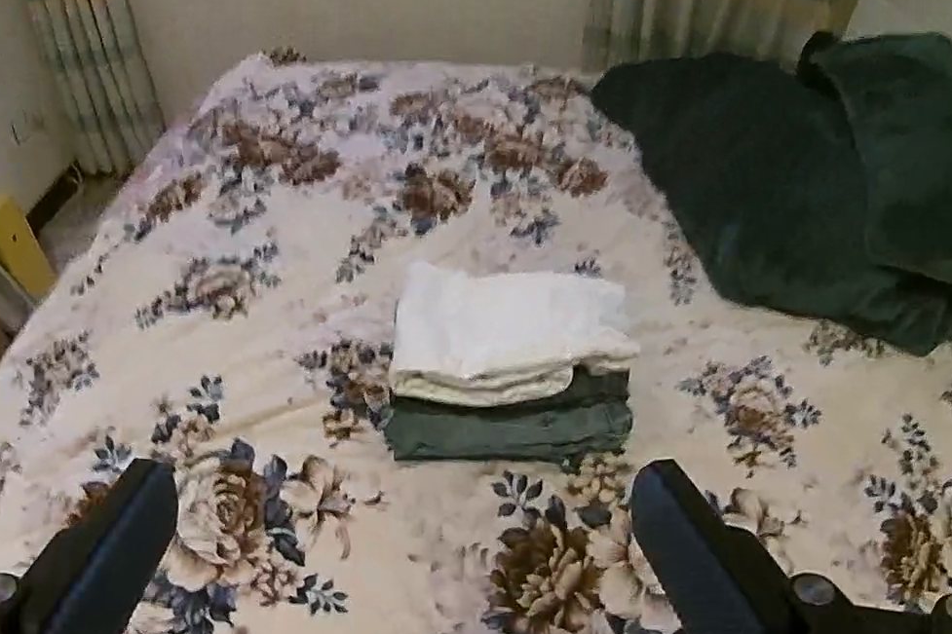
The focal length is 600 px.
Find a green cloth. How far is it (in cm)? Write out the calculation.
Location: (589, 417)
Edge pixels: (388, 444), (626, 405)
Span in pixels = sqrt((626 - 388)^2 + (444 - 405)^2) = 241 px
Real span: about 31.1 cm
Depth = focal length * real span / span in pixels = 600 * 31.1 / 241 = 77.4 cm
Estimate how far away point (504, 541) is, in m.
0.668
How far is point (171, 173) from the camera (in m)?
1.311
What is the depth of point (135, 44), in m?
1.849
